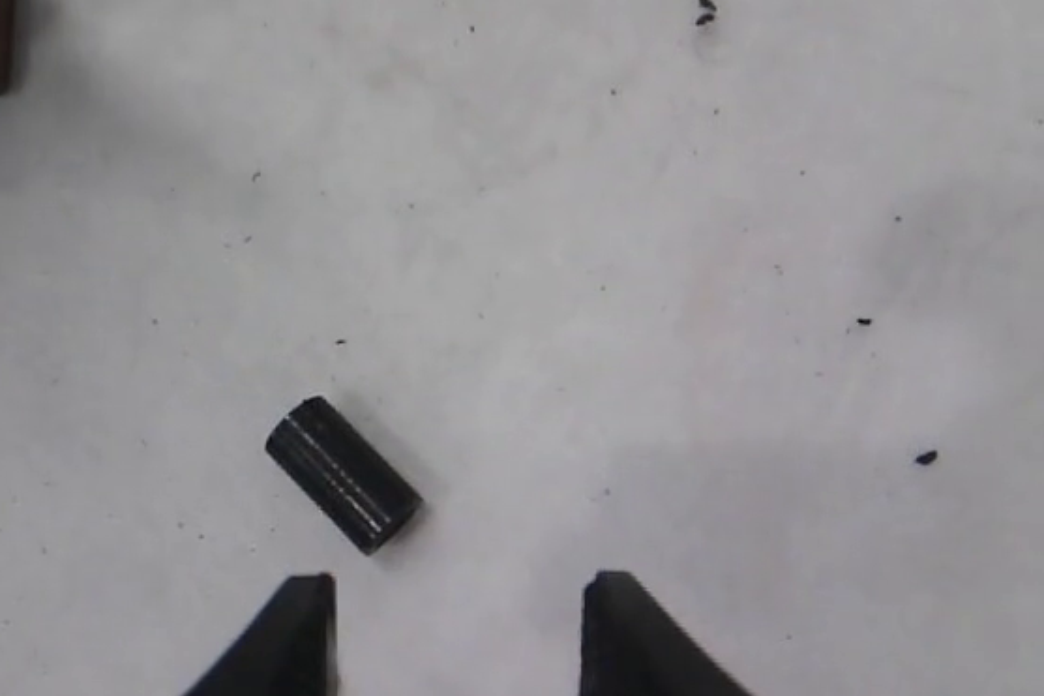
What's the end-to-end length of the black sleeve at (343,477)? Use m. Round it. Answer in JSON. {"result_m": 0.04}
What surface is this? A pale, speckled flat surface
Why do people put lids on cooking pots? A lid traps heat and steam, so food heats faster and less water boils away.
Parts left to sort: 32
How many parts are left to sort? There are 32 parts left to sort.
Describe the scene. A shiny black cylinder lies on its side on a pale surface dotted with small dark specks. Two dark gripper fingers reach in from the bottom edge, and a bit of something dark brown shows at the top left corner.
